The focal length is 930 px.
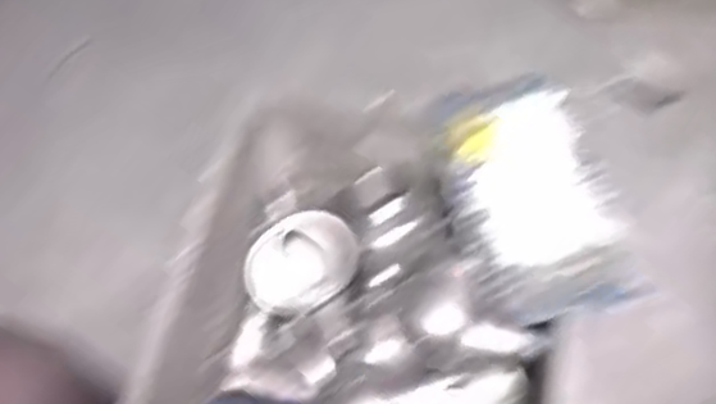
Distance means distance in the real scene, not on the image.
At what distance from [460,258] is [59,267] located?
0.507 meters

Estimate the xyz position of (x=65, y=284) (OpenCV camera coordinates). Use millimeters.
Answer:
(-332, 94, 1047)

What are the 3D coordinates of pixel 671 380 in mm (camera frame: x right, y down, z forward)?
(337, 192, 1002)

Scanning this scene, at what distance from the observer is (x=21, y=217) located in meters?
1.070

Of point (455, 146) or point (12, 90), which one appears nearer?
point (455, 146)

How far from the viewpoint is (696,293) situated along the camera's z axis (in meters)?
1.053

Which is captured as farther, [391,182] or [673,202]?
[673,202]

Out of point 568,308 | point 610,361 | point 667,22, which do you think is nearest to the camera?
point 568,308

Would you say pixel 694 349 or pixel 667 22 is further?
pixel 667 22

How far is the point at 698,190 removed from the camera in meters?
1.103

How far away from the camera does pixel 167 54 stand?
121.1 centimetres

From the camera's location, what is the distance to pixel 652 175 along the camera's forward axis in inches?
42.91

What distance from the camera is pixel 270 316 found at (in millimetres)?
817

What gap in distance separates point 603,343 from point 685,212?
0.641 feet

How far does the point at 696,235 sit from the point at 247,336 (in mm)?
569

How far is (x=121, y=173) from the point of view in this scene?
1.113m

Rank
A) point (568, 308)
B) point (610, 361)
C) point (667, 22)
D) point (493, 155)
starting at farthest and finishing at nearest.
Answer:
point (667, 22)
point (610, 361)
point (493, 155)
point (568, 308)

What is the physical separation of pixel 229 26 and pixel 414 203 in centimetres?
50.8

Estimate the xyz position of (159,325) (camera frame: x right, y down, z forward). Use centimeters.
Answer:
(-15.8, 9.8, 73.0)

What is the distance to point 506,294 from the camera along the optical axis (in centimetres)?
74.5

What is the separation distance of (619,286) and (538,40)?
1.863 feet

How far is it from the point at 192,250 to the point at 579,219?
315 mm

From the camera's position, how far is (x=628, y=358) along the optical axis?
1.008 metres
